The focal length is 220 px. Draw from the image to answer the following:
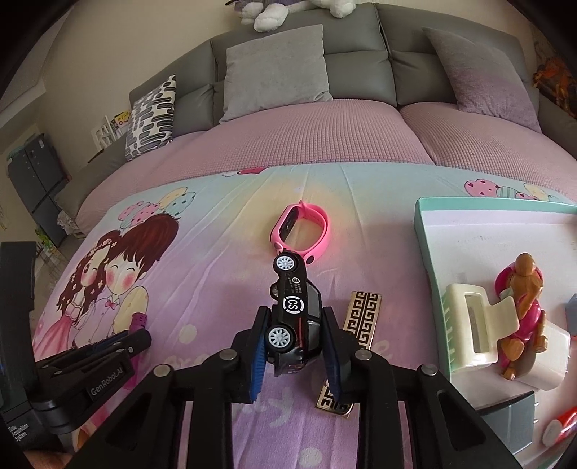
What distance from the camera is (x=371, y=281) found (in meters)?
0.158

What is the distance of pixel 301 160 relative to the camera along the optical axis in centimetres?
35.4

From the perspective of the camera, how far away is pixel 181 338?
0.530ft

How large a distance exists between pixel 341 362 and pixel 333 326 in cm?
2.4

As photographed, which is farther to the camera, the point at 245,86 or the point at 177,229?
the point at 245,86

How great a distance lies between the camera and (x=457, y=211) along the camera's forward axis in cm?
15.5

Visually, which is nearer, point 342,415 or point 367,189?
point 342,415

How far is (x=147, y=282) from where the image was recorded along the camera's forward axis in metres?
0.214

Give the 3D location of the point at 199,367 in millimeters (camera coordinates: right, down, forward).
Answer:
(-34, 42, 69)

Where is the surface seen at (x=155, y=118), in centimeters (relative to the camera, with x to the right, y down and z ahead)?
(-64.4, -64.1, 75.0)

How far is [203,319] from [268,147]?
345 mm

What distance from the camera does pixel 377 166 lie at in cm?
26.0

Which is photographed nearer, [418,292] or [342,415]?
[342,415]

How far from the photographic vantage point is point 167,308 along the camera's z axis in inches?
7.25

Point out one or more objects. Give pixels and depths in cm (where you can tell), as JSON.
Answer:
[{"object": "gold patterned lighter", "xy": [364, 315], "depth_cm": 12.9}, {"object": "pink smartwatch", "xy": [301, 231], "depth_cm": 21.0}, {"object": "white block", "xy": [548, 361]}, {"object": "mint-rimmed white box", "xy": [429, 246]}, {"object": "patterned pillow", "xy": [149, 115], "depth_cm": 74.0}, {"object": "black toy car", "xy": [294, 317], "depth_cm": 10.1}]

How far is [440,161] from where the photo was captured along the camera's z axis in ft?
1.011

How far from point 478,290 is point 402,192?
144mm

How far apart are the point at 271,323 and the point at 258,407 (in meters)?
0.068
